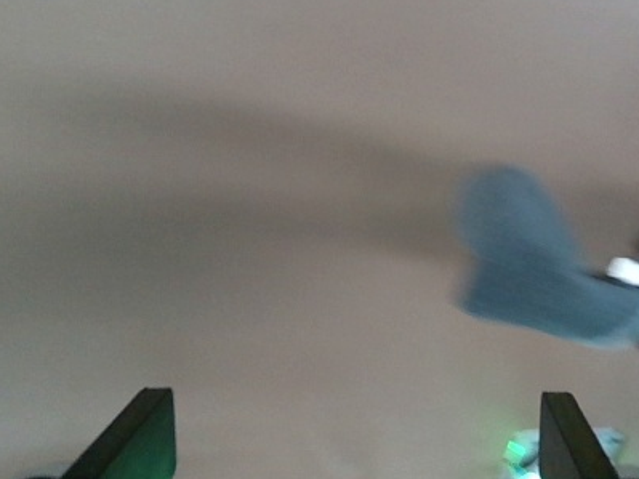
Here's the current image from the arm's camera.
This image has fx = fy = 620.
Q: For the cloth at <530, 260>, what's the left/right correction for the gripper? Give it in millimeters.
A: Maybe 88 millimeters to the right.
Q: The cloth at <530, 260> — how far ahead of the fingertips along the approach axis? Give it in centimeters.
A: Still 20.6 centimeters.
